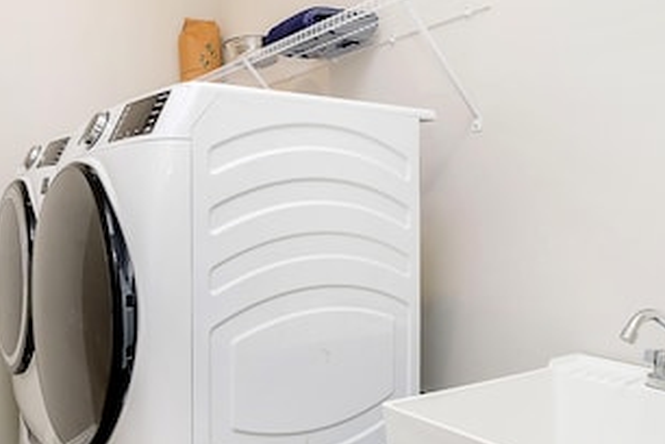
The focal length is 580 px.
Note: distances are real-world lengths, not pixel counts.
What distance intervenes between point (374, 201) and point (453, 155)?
516 mm

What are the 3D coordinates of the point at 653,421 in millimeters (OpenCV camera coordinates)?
(611, 392, 1243)

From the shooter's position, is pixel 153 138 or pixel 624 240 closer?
pixel 153 138

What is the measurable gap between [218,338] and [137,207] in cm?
31

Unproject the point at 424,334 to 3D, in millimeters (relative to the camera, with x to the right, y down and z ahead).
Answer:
(284, 370, 1967)

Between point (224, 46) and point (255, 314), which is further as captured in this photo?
point (224, 46)

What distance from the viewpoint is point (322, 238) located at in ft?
4.36

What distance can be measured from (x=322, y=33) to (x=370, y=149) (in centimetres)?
73

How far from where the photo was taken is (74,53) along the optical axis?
256cm

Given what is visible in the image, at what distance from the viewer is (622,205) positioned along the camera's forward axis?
147 cm

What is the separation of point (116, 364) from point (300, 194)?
532mm

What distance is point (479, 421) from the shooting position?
4.16ft

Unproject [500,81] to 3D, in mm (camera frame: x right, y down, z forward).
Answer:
(451, -390, 1734)

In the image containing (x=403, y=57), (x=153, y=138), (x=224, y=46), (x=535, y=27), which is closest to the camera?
(x=153, y=138)

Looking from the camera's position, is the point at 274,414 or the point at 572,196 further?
the point at 572,196

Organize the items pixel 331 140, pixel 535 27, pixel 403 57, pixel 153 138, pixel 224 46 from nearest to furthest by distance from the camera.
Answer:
pixel 153 138, pixel 331 140, pixel 535 27, pixel 403 57, pixel 224 46

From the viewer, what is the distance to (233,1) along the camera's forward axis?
2923 mm

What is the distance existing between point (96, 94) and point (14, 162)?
1.64 feet

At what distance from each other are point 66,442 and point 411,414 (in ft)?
2.90

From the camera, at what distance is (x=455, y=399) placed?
1244 mm

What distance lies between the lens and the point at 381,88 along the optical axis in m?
2.12

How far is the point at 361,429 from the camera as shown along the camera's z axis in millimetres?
1405

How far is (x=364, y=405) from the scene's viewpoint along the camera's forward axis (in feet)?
4.63
